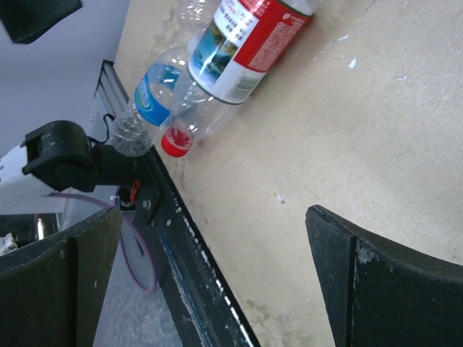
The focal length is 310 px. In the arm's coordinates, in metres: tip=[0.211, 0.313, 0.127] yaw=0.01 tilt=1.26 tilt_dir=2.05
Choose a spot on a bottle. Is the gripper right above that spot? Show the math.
Bottle: at (254, 27)
Spot straight below the gripper: (349, 210)
Gap right in the picture ≈ -0.031 m
Gap up in the picture ≈ 0.131 m
Picture right, in the arm's axes = (cos(yaw), sin(yaw)) = (cos(0.01), sin(0.01)) = (1.000, 0.010)
Picture up, in the arm's axes = (-sin(yaw), cos(yaw)) = (-0.010, 1.000)
Move = gap right * picture right + gap up * picture up = -0.031 * (1.000, 0.010) + 0.131 * (-0.010, 1.000) = (-0.032, 0.131) m
Target = tip + move = (0.211, 0.313) + (-0.032, 0.131) = (0.179, 0.444) m
Length of the move = sqrt((-0.032)^2 + 0.131^2) = 0.135 m
Lined up (within 0.02 m)? 0.135 >= 0.02, so no
